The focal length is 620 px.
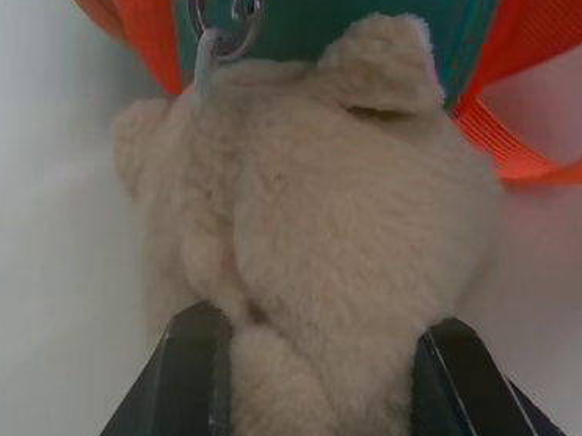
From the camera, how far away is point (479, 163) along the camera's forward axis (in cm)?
9.9

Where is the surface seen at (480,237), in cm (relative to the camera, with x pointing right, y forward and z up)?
(2.8, 9.3, -0.3)

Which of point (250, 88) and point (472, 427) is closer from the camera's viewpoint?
point (472, 427)

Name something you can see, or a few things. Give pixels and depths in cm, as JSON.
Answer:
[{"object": "tan plush toy", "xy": [319, 301], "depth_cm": 8.1}]

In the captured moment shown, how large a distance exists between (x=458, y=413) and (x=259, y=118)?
1.97 inches

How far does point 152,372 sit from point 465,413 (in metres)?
0.035

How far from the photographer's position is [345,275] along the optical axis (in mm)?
82

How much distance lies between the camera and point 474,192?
95mm

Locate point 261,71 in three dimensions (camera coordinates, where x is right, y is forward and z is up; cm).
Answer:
(-0.5, 10.1, 2.3)

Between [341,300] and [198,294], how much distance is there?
24mm

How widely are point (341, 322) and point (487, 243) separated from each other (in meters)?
0.029

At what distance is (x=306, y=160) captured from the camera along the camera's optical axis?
0.294 feet

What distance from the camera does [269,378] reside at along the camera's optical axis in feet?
0.254

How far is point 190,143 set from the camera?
0.096m

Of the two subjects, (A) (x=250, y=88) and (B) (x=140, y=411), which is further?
(A) (x=250, y=88)

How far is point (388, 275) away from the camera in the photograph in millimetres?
82

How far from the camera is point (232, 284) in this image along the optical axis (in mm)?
89
